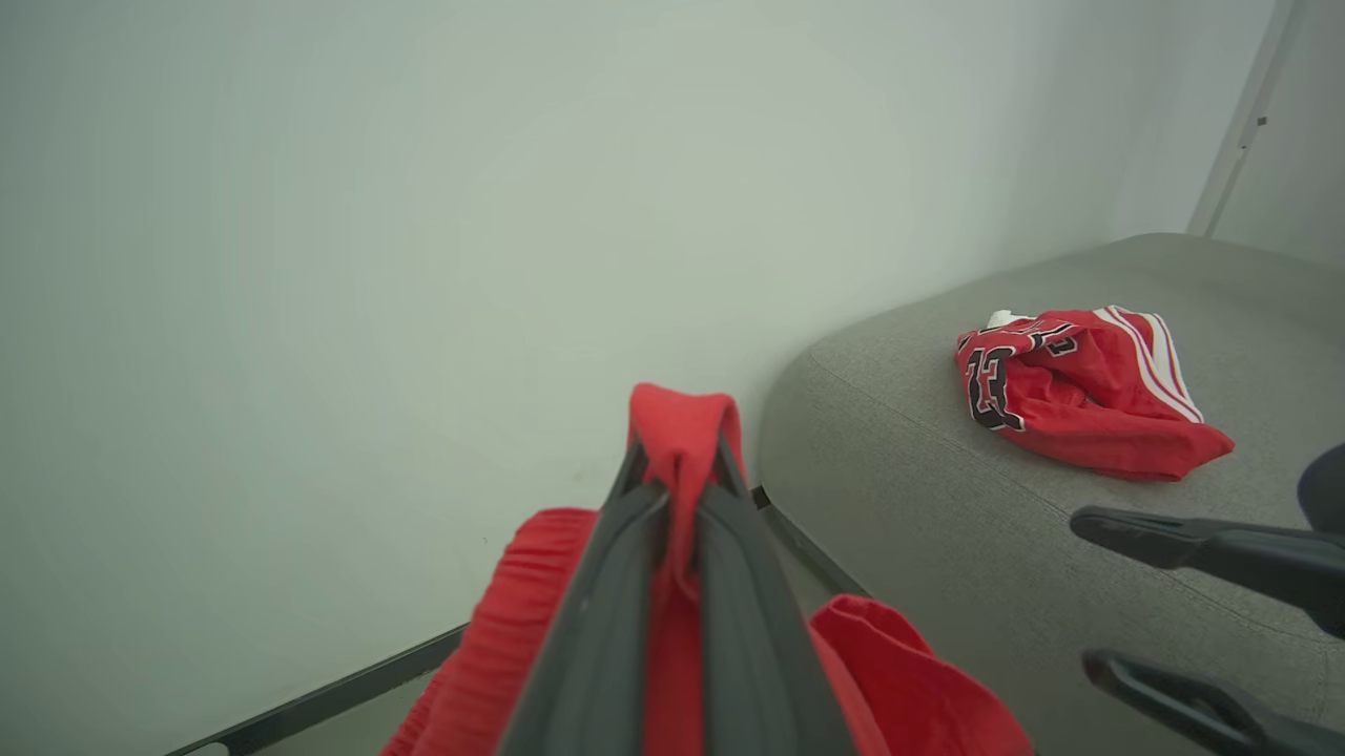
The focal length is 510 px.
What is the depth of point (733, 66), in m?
0.471
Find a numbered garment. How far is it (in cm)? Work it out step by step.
Location: (1072, 371)
Edges: (966, 393), (1188, 393)
Span in the image = 1188 - 966 = 222 px
Actual span ~ 18.4 cm
Depth = focal length * actual span / span in the image = 510 * 18.4 / 222 = 42.3 cm
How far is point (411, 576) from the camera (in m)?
0.557
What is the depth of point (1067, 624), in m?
0.385
